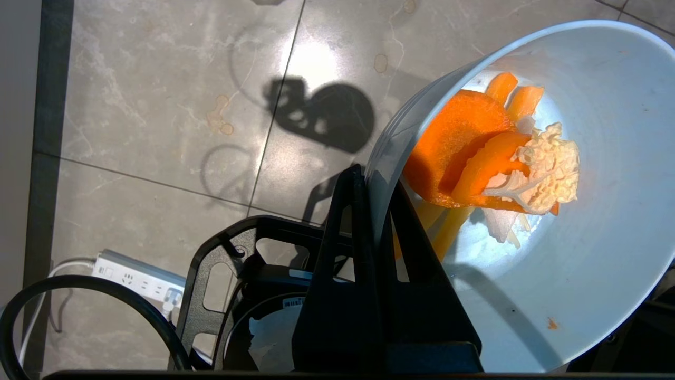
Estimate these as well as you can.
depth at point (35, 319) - 697 mm
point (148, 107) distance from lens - 647 mm
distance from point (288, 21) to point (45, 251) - 693 mm
